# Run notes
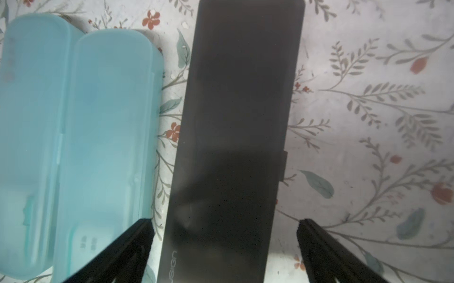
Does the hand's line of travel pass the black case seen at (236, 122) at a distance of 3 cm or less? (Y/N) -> N
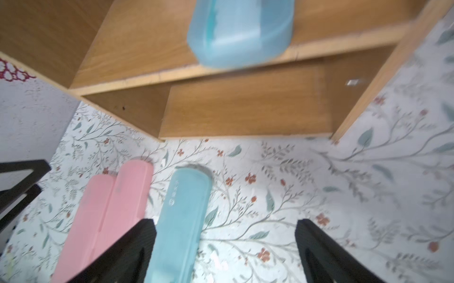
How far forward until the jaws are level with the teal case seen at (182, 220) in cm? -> 11.1 cm
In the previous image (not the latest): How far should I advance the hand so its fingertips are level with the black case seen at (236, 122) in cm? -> 4.4 cm
